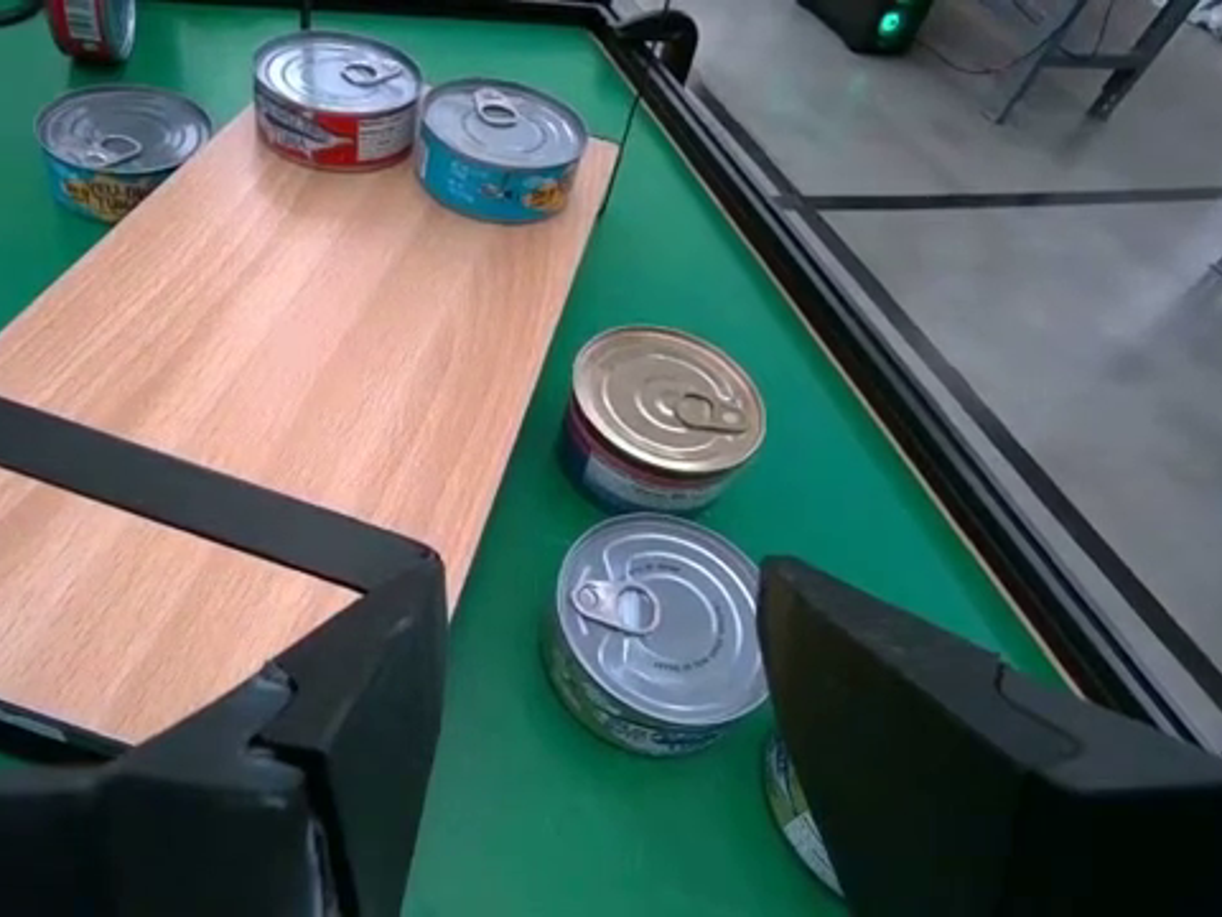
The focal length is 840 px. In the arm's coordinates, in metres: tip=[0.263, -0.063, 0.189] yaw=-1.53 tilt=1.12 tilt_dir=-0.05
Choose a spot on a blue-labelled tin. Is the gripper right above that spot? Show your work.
Blue-labelled tin: at (502, 136)
Spot straight below the gripper: below the picture
Gap right in the picture: about 0.002 m
Gap up in the picture: about 0.338 m
Picture right, in the arm's axes = (cos(yaw), sin(yaw)) = (cos(-1.53), sin(-1.53)) = (0.041, -0.999)
Picture up, in the arm's axes = (-sin(yaw), cos(yaw)) = (0.999, 0.041)
Move = gap right * picture right + gap up * picture up = 0.002 * (0.041, -0.999) + 0.338 * (0.999, 0.041) = (0.338, 0.012) m
Target = tip + move = (0.263, -0.063) + (0.338, 0.012) = (0.601, -0.051) m
Distance to move = sqrt(0.338^2 + 0.012^2) = 0.338 m
Lined up (within 0.02 m)? 0.338 >= 0.02, so no
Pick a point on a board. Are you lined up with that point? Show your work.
Board: at (299, 327)
Spot straight below the gripper: below the picture
Gap right in the picture: about -0.076 m
Gap up in the picture: about 0.212 m
Picture right, in the arm's axes = (cos(yaw), sin(yaw)) = (cos(-1.53), sin(-1.53)) = (0.041, -0.999)
Picture up, in the arm's axes = (-sin(yaw), cos(yaw)) = (0.999, 0.041)
Move = gap right * picture right + gap up * picture up = -0.076 * (0.041, -0.999) + 0.212 * (0.999, 0.041) = (0.209, 0.085) m
Target = tip + move = (0.263, -0.063) + (0.209, 0.085) = (0.472, 0.022) m
Distance to move = sqrt(0.209^2 + 0.085^2) = 0.226 m
Lined up (within 0.02 m)? 0.226 >= 0.02, so no
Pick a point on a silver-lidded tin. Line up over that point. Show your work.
Silver-lidded tin: at (655, 671)
Spot straight below the gripper: below the picture
Gap right in the picture: about 0.067 m
Gap up in the picture: about 0.083 m
Picture right, in the arm's axes = (cos(yaw), sin(yaw)) = (cos(-1.53), sin(-1.53)) = (0.041, -0.999)
Picture up, in the arm's axes = (-sin(yaw), cos(yaw)) = (0.999, 0.041)
Move = gap right * picture right + gap up * picture up = 0.067 * (0.041, -0.999) + 0.083 * (0.999, 0.041) = (0.086, -0.064) m
Target = tip + move = (0.263, -0.063) + (0.086, -0.064) = (0.349, -0.127) m
Distance to move = sqrt(0.086^2 + (-0.064)^2) = 0.107 m
Lined up before the move (within 0.02 m)? 0.107 >= 0.02, so no
